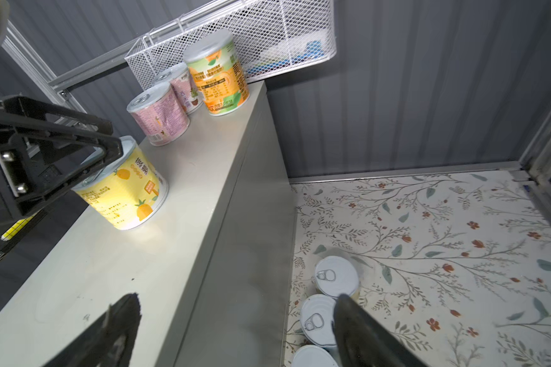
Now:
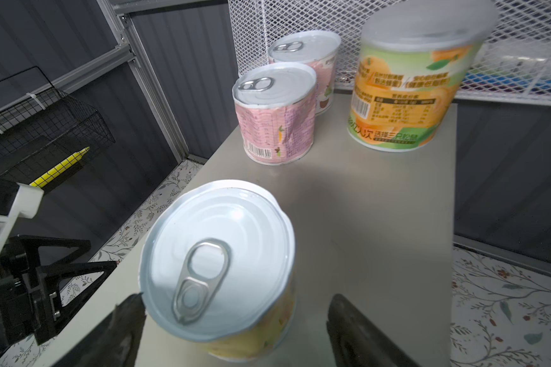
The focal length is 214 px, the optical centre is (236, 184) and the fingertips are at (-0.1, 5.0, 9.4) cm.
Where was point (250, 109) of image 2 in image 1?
[135, 112]
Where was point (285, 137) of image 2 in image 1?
[163, 123]
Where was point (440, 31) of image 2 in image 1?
[208, 46]
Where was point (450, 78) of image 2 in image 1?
[223, 66]
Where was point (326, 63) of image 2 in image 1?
[182, 78]
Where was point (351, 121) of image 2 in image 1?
[205, 105]
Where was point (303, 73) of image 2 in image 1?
[165, 86]
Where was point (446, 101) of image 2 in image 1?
[232, 78]
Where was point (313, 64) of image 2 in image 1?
[173, 81]
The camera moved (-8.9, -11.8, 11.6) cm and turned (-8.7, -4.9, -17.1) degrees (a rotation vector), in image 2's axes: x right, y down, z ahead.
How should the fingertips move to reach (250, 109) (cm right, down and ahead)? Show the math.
Same point in image 1: (135, 112)
Lens distortion: small
With the camera's turn undone = (135, 112) rotated by (8.7, 4.9, 17.1) degrees = (181, 51)
Parallax in x = 181 - 250 = -69 px
Pixels from centre = 181 - 236 = -55 px
Depth = (focal length · move right - pixels from centre · move ahead) / parallax = (214 · (-8.9) - (-55) · 11.6) / (-69) = (-1904.6 - (-638)) / (-69) = -1266.6 / (-69) = 18.4 cm
Right of the camera ≈ 1.2 cm
Down from the camera ≈ -6.0 cm
From the fingertips = (right, down, depth) - fingertips = (1.2, -6.0, 18.4) - (-0.1, 5.0, 9.4) = (1.3, -11.0, 9.0) cm
Would the fingertips close on that exact spot? no
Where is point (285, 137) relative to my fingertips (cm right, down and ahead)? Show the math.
Same point in image 1: (163, 123)
Lens distortion: small
With the camera's turn undone = (163, 123) rotated by (8.7, 4.9, 17.1) degrees = (205, 71)
Parallax in x = 205 - 285 = -80 px
Pixels from centre = 205 - 236 = -31 px
Depth = (focal length · move right - pixels from centre · move ahead) / parallax = (214 · (-8.9) - (-31) · 11.6) / (-80) = (-1904.6 - (-359.6)) / (-80) = -1545 / (-80) = 19.3 cm
Right of the camera ≈ 4.4 cm
Down from the camera ≈ -4.0 cm
From the fingertips = (right, down, depth) - fingertips = (4.4, -4.0, 19.3) - (-0.1, 5.0, 9.4) = (4.5, -9.0, 9.9) cm
Would the fingertips close on that exact spot? no
